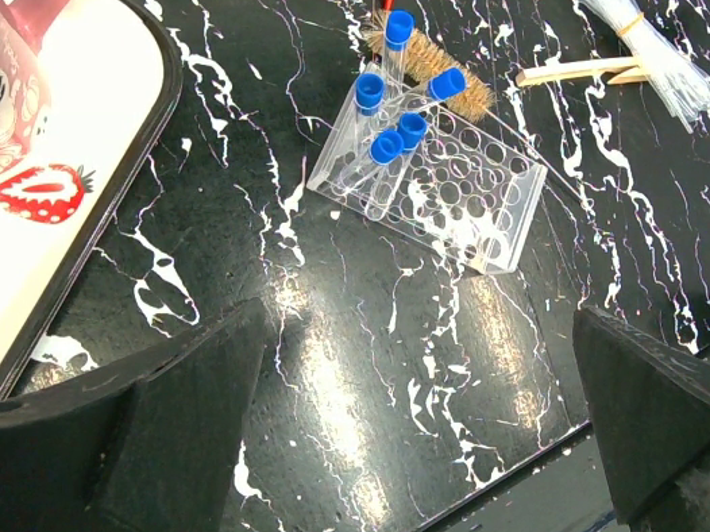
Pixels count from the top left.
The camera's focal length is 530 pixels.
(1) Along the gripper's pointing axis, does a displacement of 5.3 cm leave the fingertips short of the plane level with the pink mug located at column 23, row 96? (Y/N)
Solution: Y
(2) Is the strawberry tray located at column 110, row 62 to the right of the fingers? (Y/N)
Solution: N
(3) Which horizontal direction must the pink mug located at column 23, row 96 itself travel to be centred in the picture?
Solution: right
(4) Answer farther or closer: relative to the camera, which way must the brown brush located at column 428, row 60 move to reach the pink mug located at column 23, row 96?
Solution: closer
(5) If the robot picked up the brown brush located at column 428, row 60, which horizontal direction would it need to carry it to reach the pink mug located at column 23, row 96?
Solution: left
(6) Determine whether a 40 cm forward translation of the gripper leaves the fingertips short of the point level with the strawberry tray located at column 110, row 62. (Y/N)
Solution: N
